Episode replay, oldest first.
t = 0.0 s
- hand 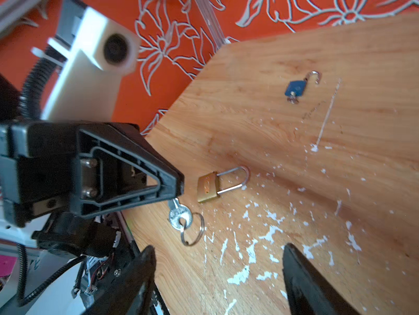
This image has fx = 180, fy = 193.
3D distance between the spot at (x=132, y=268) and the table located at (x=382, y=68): 47.1 centimeters
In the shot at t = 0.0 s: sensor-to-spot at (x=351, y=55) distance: 36.3 centimeters
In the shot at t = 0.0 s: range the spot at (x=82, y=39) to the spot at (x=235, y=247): 29.6 centimeters
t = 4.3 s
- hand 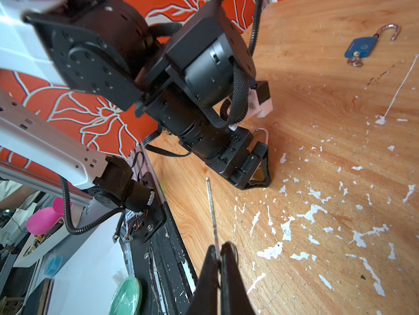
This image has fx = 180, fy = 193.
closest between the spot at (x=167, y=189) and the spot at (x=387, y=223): the spot at (x=387, y=223)
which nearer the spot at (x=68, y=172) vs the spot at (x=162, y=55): the spot at (x=162, y=55)
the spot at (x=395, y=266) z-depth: 16.5 centimeters
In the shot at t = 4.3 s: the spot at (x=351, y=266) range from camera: 18.4 centimeters
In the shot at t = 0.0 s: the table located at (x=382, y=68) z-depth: 30.7 centimeters
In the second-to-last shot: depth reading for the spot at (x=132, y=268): 7.8 centimeters
